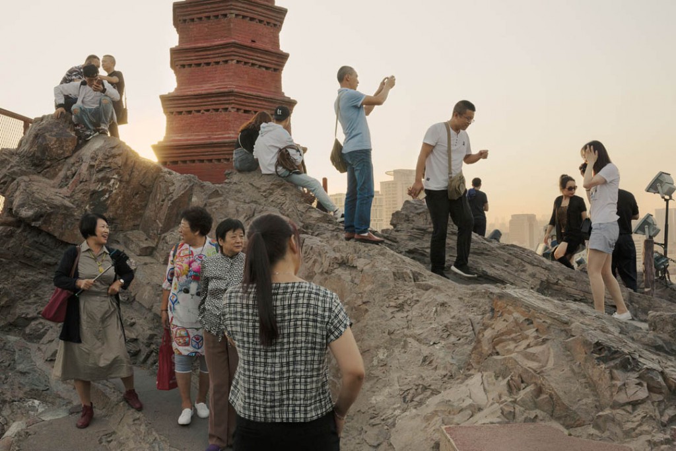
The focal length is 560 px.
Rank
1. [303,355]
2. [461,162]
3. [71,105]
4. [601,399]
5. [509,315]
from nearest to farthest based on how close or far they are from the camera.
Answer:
[303,355], [601,399], [509,315], [461,162], [71,105]

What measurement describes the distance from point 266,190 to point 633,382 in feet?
18.8

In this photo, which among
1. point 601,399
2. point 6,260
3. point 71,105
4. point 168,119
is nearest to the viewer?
point 601,399

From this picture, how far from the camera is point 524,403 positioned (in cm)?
359

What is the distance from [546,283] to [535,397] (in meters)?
4.25

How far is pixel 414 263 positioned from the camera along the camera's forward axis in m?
6.27

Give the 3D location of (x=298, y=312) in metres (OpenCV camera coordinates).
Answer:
(-0.16, 0.35, 2.24)

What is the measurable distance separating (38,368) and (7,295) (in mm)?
1369

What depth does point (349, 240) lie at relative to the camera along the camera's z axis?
6.57 meters

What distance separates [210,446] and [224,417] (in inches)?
9.2

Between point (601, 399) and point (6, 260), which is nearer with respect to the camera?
point (601, 399)

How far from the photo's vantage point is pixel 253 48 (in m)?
12.0

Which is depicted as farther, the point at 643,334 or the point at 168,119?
the point at 168,119

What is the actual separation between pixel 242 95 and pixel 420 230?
5.32 meters

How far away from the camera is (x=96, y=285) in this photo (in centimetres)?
487

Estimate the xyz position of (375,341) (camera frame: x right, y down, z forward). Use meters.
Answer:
(0.33, 1.03, 4.94)

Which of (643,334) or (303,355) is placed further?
(643,334)

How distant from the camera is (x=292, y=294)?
7.38 ft

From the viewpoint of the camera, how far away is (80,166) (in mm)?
8195

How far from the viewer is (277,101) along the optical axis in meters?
12.1

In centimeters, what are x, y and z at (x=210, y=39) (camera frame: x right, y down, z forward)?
(-276, -401, 1202)

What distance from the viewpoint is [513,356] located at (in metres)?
3.93

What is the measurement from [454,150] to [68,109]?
6.31 m
